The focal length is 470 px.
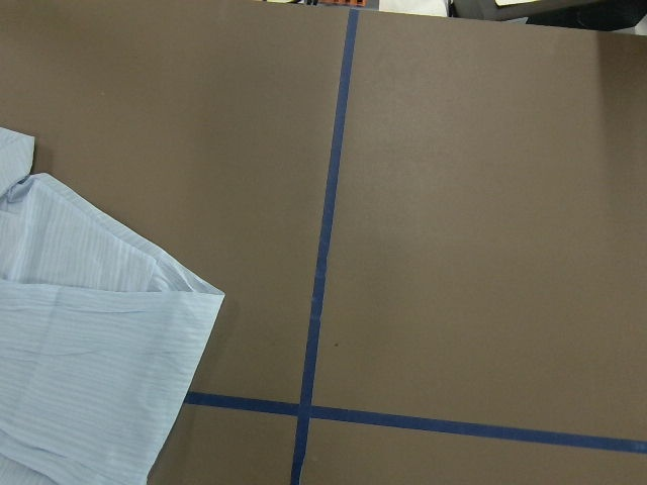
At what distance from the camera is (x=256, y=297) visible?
41.7 centimetres

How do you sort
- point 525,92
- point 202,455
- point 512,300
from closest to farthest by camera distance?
1. point 202,455
2. point 512,300
3. point 525,92

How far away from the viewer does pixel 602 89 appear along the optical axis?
46.5 centimetres

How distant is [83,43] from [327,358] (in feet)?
1.315

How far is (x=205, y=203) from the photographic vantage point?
43.8 centimetres

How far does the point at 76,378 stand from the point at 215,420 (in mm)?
124

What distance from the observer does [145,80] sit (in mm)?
469

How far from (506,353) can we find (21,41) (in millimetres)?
564

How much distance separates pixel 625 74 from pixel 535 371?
31.4cm

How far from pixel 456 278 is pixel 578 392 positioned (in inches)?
5.44

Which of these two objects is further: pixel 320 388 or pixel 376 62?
pixel 376 62

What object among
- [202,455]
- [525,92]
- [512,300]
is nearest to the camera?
[202,455]

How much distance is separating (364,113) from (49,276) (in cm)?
33.0

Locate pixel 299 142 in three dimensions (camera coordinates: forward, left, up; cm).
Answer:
(45.2, 2.4, 9.5)

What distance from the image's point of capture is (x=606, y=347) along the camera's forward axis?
0.405 meters

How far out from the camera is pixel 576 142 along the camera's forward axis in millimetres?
452

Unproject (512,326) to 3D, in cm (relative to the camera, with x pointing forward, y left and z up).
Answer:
(40.9, -16.4, -7.5)

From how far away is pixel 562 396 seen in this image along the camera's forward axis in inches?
15.56

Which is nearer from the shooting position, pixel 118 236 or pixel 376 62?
pixel 118 236

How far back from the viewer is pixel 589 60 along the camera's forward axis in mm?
473

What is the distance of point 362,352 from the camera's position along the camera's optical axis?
0.404 meters

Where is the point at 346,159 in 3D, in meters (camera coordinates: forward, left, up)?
(0.448, -0.021, 0.079)

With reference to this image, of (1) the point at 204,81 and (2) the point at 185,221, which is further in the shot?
(1) the point at 204,81
